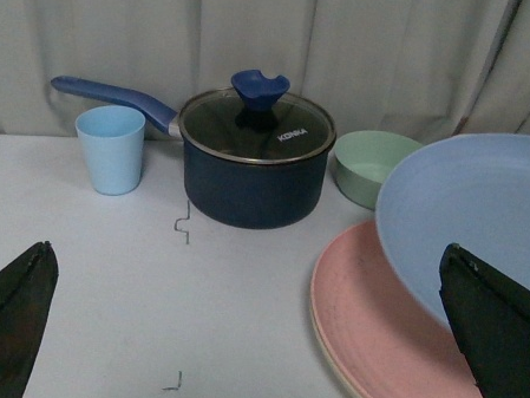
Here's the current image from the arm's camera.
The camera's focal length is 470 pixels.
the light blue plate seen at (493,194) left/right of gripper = right
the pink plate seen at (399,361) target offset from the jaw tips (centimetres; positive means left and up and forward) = [-14.6, -24.9, 14.8]
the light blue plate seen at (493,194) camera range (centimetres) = 43.5
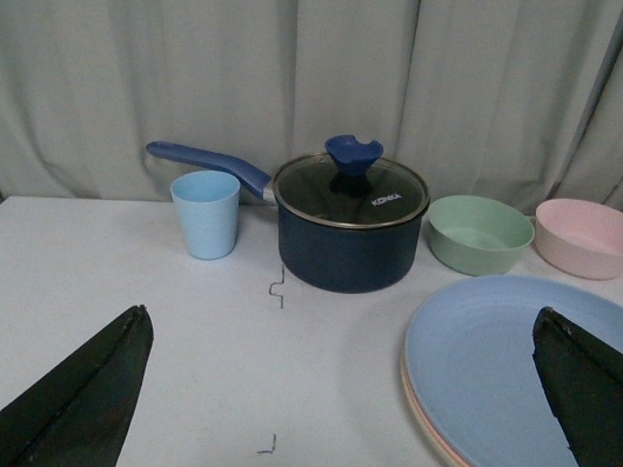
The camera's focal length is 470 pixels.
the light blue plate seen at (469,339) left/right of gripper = right
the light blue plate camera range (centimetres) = 43.0
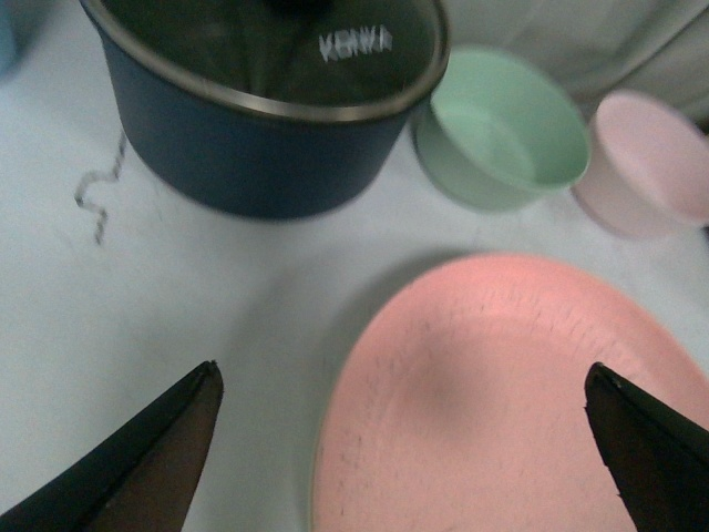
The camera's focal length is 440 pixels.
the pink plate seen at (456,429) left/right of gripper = right
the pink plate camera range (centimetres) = 21.3
